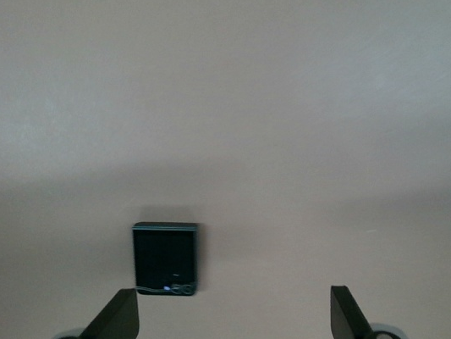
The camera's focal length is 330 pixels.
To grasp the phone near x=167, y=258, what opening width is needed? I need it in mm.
72 millimetres.
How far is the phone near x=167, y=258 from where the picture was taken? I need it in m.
0.364 metres.
